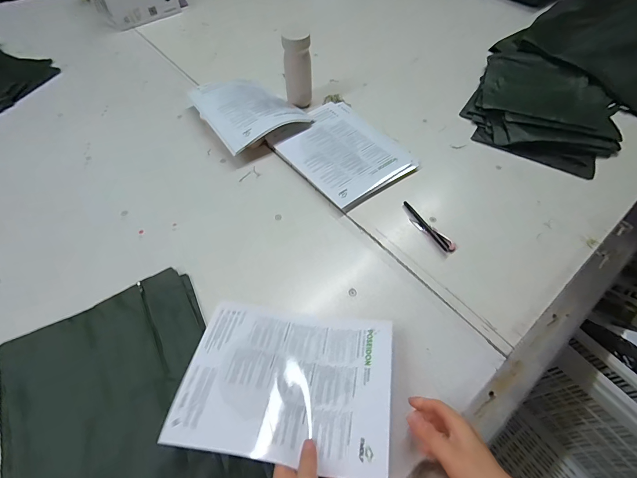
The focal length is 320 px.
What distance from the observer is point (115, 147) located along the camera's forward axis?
805mm

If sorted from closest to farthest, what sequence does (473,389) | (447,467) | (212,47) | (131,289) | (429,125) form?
(447,467) < (473,389) < (131,289) < (429,125) < (212,47)

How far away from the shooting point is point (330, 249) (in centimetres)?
62.9

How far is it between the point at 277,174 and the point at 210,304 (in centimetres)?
32.4

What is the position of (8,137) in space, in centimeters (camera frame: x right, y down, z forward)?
(-79.1, -25.8, 82.8)

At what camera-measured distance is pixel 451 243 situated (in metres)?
0.617

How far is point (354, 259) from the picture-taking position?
61.2cm

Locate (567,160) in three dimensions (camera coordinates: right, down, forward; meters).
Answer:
(0.577, -0.181, 0.752)

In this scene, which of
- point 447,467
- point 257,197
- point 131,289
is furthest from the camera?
point 257,197

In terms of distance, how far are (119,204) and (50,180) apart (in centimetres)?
20.7

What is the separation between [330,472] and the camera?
374 millimetres

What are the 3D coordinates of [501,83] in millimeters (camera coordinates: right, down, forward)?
(488, -414, 865)

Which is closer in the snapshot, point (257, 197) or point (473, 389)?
point (473, 389)

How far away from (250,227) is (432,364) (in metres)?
0.415

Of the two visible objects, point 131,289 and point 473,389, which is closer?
point 473,389

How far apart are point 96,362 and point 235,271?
25.5 cm

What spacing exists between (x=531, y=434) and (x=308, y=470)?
1.182m

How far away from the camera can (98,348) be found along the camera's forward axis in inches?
20.49

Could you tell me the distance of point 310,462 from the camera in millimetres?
368

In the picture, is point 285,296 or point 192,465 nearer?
point 192,465

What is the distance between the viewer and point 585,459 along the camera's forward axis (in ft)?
3.473

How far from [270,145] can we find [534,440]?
1.328 meters

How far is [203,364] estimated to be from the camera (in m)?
0.462
